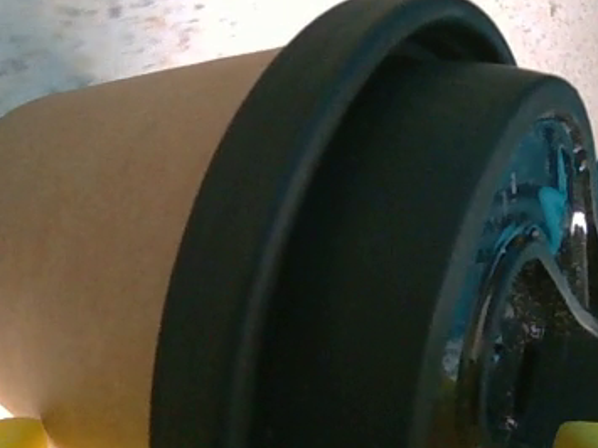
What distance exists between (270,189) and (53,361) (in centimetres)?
4.3

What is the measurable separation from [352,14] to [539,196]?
36mm

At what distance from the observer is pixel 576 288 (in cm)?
10.5

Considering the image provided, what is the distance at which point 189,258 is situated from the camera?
0.212 feet

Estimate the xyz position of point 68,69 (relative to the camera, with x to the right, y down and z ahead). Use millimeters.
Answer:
(-51, -34, 142)

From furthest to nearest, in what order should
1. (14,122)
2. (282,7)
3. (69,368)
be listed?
(282,7) → (14,122) → (69,368)

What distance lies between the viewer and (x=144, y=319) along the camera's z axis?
7.3 centimetres

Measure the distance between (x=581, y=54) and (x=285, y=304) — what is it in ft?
1.503

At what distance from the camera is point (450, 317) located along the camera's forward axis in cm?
6.3

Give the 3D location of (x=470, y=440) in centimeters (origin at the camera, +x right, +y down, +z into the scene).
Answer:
(2.1, 2.7, 8.3)

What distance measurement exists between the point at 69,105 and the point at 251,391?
0.067 meters

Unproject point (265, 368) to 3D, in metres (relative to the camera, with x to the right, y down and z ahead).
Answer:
(-0.003, 0.014, 0.065)

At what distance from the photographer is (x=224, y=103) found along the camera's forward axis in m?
0.079

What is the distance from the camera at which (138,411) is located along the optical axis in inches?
2.88

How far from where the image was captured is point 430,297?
0.061 meters

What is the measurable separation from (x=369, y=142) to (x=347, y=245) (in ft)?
0.040

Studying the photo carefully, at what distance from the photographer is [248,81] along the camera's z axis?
0.080m

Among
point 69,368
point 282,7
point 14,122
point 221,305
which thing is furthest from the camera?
point 282,7

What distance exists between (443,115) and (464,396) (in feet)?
0.111

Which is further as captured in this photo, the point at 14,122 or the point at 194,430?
the point at 14,122

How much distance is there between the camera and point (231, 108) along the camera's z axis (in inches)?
3.03

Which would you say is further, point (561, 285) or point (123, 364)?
point (561, 285)
